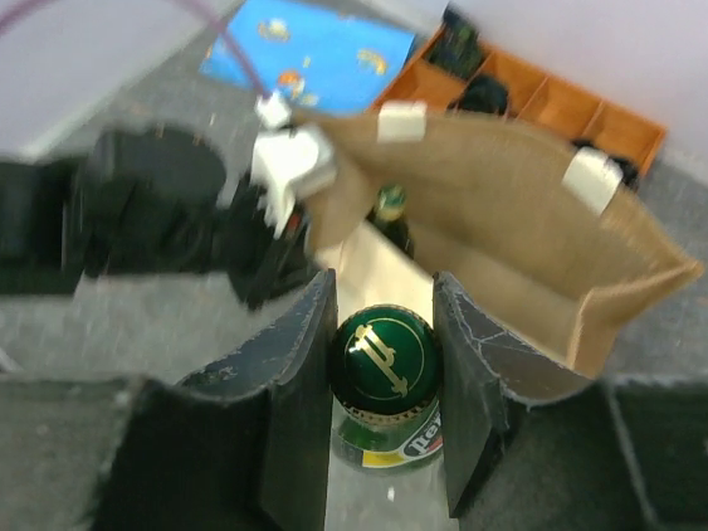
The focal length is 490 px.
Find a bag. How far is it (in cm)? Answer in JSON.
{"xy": [562, 272], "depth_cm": 52.5}
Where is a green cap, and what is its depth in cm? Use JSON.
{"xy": [384, 351], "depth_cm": 11.2}
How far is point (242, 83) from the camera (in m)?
0.730
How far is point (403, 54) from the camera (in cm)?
74.5
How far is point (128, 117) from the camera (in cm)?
70.2
